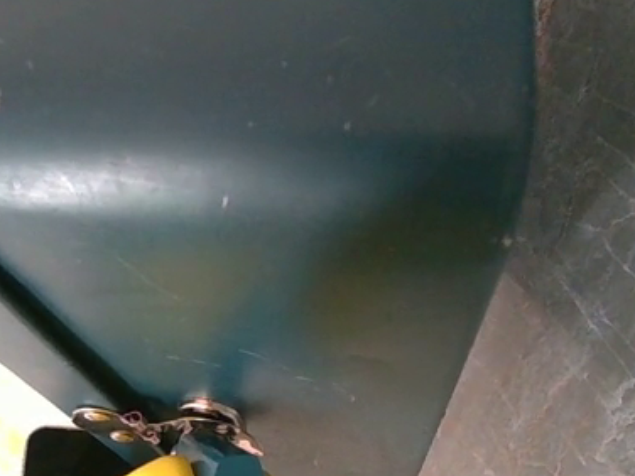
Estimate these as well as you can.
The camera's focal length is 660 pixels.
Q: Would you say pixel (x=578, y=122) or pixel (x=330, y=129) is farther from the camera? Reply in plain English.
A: Between pixel (x=330, y=129) and pixel (x=578, y=122), the one that lies farther from the camera is pixel (x=578, y=122).
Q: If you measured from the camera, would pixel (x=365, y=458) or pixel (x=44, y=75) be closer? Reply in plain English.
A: Between pixel (x=365, y=458) and pixel (x=44, y=75), the one closer to the camera is pixel (x=44, y=75).
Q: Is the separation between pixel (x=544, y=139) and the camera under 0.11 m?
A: no
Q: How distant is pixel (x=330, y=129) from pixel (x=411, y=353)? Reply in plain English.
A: Going straight from pixel (x=411, y=353) to pixel (x=330, y=129) covers 0.04 m.
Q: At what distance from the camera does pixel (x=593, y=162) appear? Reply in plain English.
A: Pixel (x=593, y=162) lies at roughly 0.17 m from the camera.
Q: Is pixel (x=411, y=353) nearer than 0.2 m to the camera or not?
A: yes
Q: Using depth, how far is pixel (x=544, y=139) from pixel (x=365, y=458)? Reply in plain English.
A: The distance of pixel (x=544, y=139) from pixel (x=365, y=458) is about 0.10 m.
